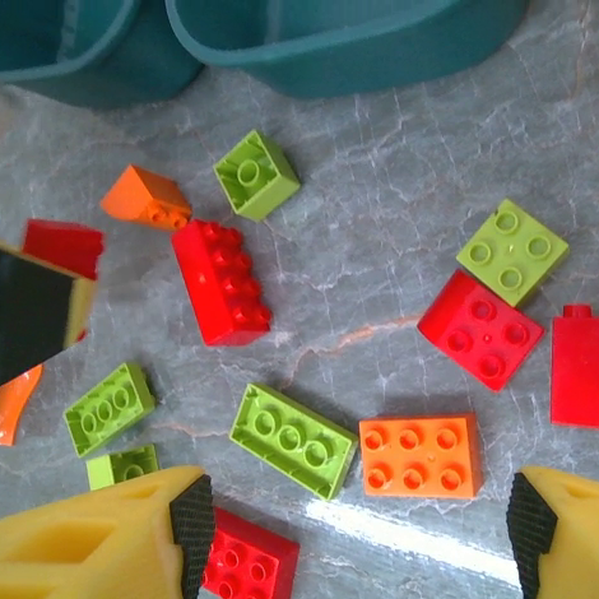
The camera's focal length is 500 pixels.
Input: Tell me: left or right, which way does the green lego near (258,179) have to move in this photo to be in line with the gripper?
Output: Right.
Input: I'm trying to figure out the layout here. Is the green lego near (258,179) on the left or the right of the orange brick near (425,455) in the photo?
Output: Left.
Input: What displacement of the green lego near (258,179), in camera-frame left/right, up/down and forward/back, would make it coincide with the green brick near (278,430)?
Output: 1.0 cm to the right, 12.6 cm down and 0.1 cm back.
